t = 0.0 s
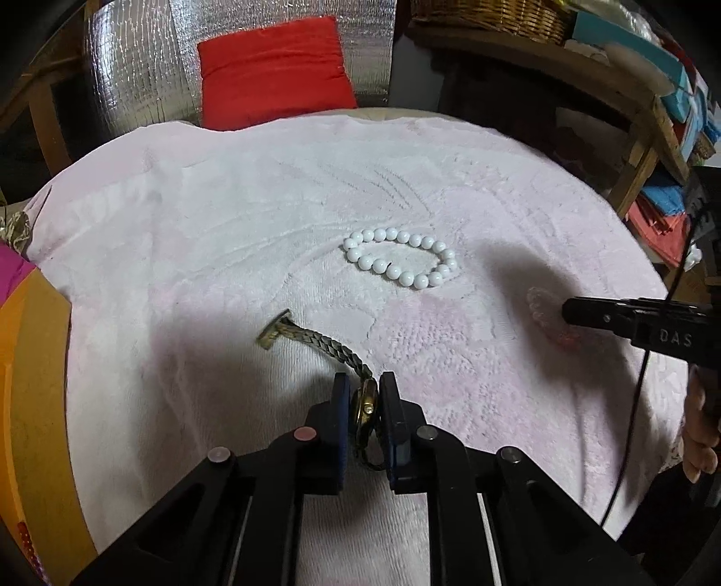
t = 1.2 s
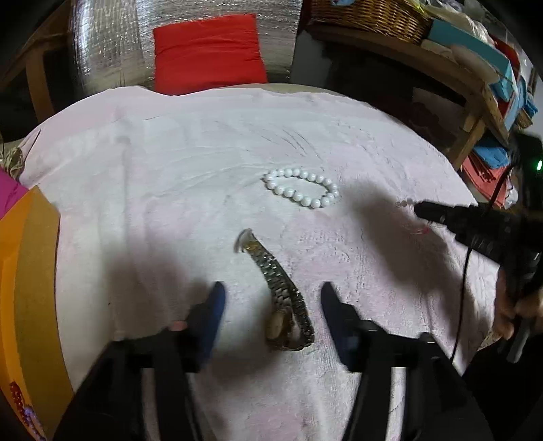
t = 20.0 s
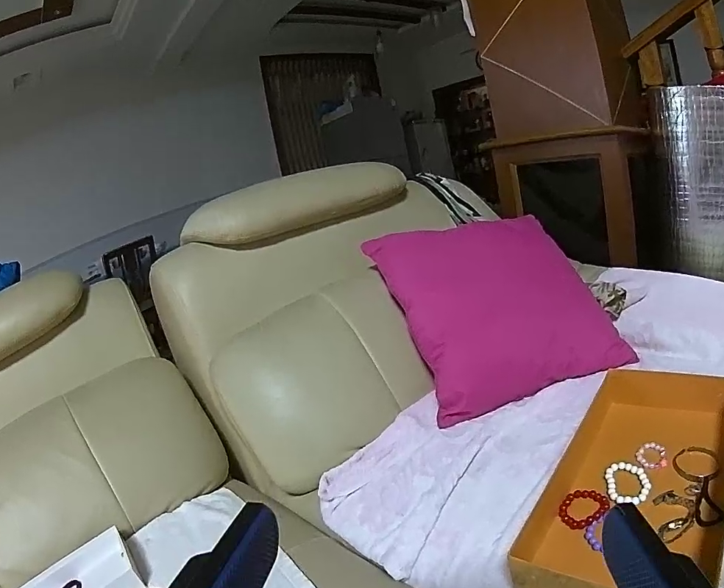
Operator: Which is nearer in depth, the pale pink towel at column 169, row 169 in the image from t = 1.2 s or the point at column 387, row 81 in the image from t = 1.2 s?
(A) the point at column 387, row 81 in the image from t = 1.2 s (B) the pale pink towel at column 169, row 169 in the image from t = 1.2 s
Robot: (B)
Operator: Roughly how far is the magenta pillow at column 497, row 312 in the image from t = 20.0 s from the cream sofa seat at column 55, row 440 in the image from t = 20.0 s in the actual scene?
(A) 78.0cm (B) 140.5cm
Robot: (A)
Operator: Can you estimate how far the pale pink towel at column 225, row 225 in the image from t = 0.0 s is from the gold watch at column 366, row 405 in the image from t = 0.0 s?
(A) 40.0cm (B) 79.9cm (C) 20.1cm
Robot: (C)
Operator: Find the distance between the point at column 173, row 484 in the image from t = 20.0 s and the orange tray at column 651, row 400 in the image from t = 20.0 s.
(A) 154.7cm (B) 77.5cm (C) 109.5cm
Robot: (B)
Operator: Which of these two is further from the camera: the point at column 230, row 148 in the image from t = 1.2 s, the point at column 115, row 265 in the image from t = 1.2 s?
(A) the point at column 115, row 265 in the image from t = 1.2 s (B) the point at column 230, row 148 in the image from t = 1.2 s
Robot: (B)
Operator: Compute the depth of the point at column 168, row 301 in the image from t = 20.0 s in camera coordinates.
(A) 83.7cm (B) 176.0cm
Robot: (A)
